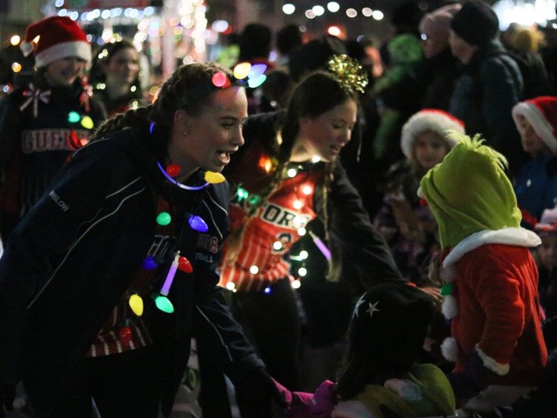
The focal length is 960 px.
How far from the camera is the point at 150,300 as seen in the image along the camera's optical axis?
12.3 ft

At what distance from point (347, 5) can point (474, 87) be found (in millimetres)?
28234

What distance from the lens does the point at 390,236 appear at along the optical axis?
6795mm

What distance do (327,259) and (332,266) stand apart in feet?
1.87

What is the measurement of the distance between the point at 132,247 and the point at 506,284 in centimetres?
144

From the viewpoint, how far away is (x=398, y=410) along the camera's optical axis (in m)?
3.26

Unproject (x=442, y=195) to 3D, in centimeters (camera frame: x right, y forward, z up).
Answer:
(70, 410, 6)

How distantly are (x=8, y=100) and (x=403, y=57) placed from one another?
3759 millimetres

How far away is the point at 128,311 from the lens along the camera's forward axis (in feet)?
12.1

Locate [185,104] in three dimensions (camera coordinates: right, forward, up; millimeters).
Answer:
(-355, 3669, 399)

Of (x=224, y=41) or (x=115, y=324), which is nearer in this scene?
(x=115, y=324)

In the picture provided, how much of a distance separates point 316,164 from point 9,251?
7.09ft

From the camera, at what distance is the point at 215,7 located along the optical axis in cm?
2836

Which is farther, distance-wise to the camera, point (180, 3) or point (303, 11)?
point (303, 11)

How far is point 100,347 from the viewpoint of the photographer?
3.61m

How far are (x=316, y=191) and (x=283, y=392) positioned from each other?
5.63 ft

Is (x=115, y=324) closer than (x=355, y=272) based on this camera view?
Yes

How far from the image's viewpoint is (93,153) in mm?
3408

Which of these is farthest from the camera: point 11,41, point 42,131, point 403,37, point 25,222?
point 403,37

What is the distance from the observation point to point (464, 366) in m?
3.82

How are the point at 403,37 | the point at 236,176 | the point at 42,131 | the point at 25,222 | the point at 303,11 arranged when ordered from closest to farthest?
the point at 25,222 < the point at 236,176 < the point at 42,131 < the point at 403,37 < the point at 303,11

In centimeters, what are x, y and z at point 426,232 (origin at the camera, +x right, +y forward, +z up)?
(101, 656, -16)

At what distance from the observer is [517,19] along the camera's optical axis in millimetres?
15257
